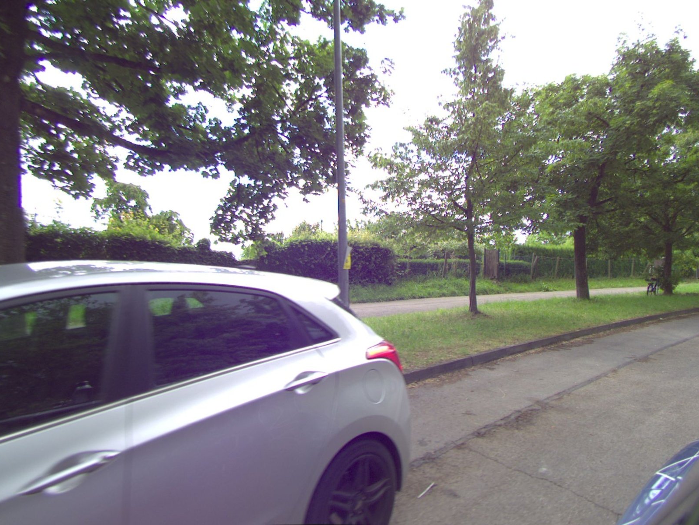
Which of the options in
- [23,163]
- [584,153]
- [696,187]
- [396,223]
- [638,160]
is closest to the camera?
[23,163]

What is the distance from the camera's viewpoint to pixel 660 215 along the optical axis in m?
19.7

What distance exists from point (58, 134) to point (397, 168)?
8.46m

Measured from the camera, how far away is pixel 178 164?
543 centimetres

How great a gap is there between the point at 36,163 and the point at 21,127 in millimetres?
1084

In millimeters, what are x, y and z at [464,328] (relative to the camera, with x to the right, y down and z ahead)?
(2216, 1231, 8611)

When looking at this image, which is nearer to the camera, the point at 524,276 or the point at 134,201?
the point at 134,201

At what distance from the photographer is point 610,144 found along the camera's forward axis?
1275 centimetres

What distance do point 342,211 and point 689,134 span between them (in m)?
18.1

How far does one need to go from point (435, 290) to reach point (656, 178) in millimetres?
9162

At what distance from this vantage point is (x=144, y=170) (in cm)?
611

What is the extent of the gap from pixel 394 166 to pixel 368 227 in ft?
5.91

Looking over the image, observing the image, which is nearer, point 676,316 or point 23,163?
point 23,163

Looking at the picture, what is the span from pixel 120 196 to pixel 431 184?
19472mm

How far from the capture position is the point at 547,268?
2838cm

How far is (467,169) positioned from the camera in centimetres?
1058

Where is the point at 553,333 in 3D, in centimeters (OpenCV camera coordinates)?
(393, 131, 868)

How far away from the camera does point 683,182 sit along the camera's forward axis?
54.5 ft

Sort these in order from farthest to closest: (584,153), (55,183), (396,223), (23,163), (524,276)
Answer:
1. (524,276)
2. (584,153)
3. (396,223)
4. (55,183)
5. (23,163)

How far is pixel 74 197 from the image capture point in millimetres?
6294

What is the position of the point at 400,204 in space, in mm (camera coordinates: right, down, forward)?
(1157, -1258, 9934)

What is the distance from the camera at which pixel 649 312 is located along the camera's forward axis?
12.4m

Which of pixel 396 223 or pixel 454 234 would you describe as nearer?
pixel 396 223
